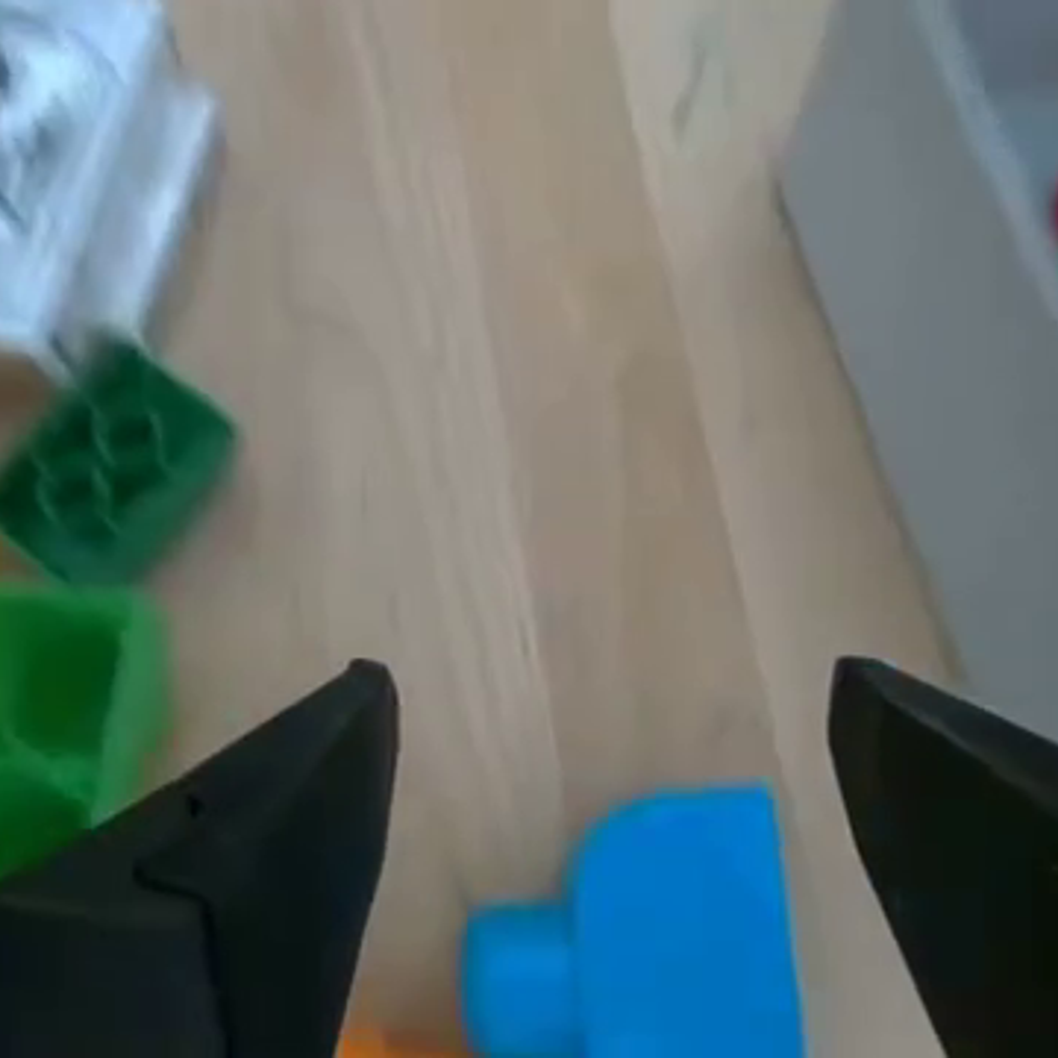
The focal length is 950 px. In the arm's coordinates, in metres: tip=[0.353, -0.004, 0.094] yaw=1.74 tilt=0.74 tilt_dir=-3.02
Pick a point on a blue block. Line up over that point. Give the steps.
Blue block: at (642, 906)
Spot straight below the gripper: (549, 794)
Gap right in the picture ~ 0.013 m
Gap up in the picture ~ -0.021 m
Picture right, in the arm's axes = (cos(yaw), sin(yaw)) = (cos(1.74), sin(1.74)) = (-0.168, 0.986)
Picture up, in the arm's axes = (-sin(yaw), cos(yaw)) = (-0.986, -0.168)
Move = gap right * picture right + gap up * picture up = 0.013 * (-0.168, 0.986) + (-0.021) * (-0.986, -0.168) = (0.019, 0.016) m
New position = tip + move = (0.353, -0.004) + (0.019, 0.016) = (0.372, 0.012) m
Length of the move = sqrt(0.019**2 + 0.016**2) = 0.025 m
Lined up to begin with (within 0.02 m)? 0.025 >= 0.02, so no
